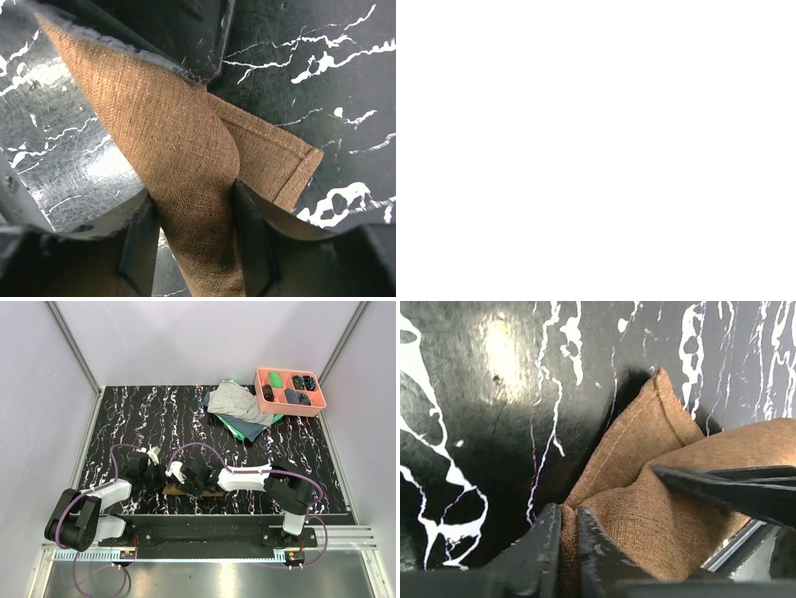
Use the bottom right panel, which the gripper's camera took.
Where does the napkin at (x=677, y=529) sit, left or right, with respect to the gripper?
The lateral correction needed for the napkin at (x=677, y=529) is to the right.
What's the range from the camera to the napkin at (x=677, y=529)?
The napkin at (x=677, y=529) sits 17.3 centimetres from the camera.
